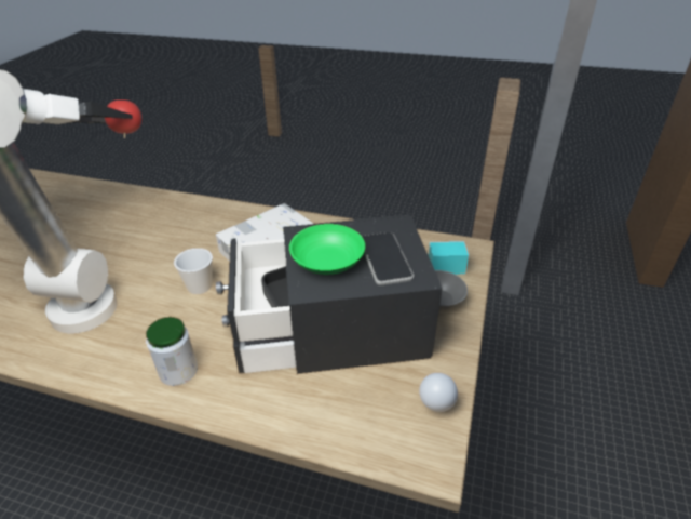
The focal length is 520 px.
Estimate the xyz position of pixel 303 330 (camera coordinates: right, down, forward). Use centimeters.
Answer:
(-7.4, 12.6, 92.2)

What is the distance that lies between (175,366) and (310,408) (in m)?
0.257

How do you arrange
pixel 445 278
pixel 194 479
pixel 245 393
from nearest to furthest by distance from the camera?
pixel 245 393, pixel 445 278, pixel 194 479

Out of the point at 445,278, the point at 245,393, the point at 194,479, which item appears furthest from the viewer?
the point at 194,479

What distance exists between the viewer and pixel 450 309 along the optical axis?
3.699 feet

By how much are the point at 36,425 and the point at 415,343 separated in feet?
5.243

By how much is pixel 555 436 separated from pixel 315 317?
1.307 meters

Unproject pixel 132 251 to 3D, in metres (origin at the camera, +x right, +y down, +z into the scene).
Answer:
(-0.539, -0.021, 1.302)

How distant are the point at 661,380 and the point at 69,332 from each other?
6.661 ft

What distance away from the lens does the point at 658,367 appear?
2053mm

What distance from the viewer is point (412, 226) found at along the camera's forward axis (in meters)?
1.054

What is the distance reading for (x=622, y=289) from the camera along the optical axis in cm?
240.5

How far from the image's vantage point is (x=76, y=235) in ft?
4.461

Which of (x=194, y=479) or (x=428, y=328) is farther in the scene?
(x=194, y=479)

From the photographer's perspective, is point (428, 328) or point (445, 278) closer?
point (428, 328)

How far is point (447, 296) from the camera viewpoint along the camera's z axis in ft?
3.784

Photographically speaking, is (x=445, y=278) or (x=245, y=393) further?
(x=445, y=278)

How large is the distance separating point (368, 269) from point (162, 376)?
43.1 centimetres

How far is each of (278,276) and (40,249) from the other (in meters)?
0.445

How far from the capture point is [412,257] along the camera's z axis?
3.199 feet

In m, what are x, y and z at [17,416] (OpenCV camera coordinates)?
(-1.212, 0.581, 1.895)

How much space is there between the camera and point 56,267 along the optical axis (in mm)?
998

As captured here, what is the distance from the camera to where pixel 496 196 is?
2285 mm
